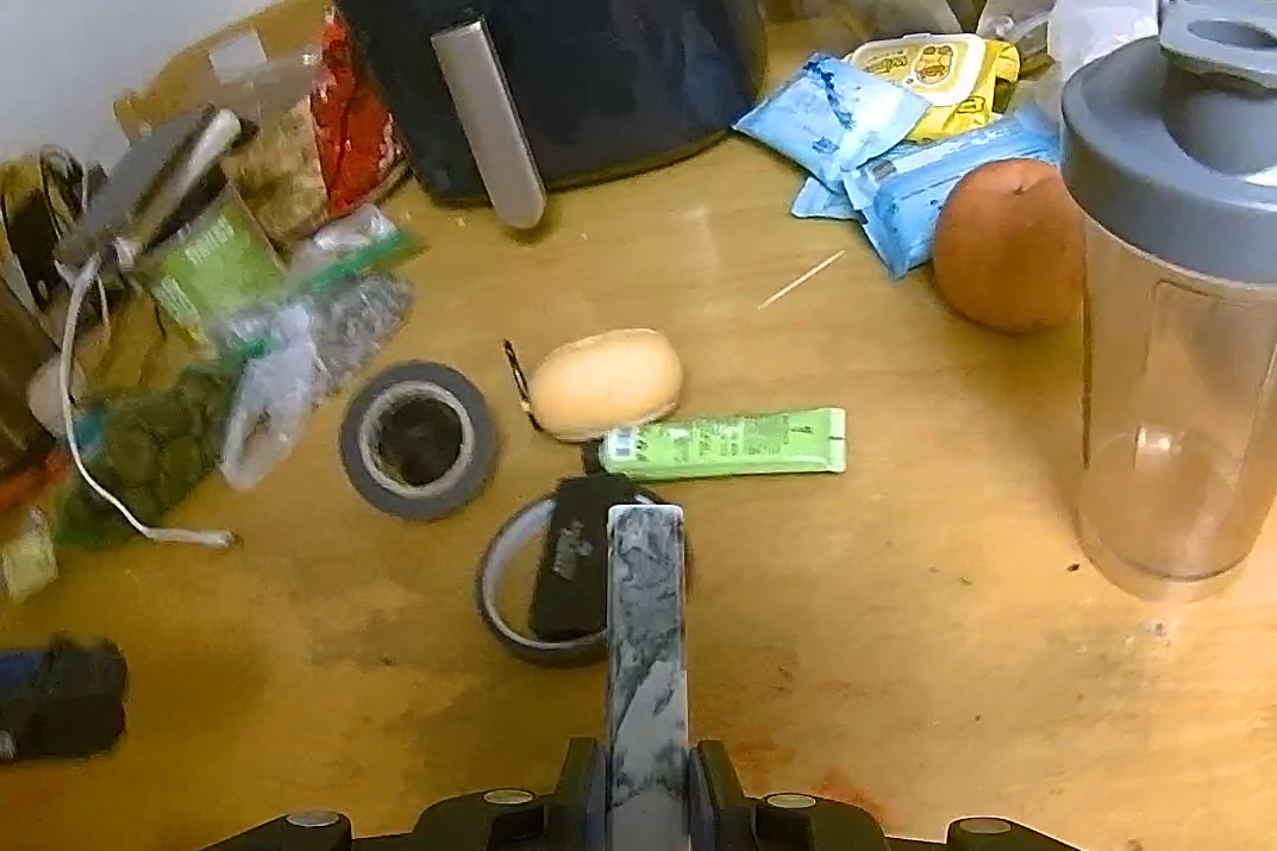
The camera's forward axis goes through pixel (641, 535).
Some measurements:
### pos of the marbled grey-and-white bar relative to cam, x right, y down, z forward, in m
(0.000, 0.039, 0.125)

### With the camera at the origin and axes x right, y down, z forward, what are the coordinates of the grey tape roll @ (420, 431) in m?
(-0.106, -0.056, 0.410)

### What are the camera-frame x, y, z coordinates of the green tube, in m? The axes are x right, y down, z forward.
(0.056, -0.044, 0.362)

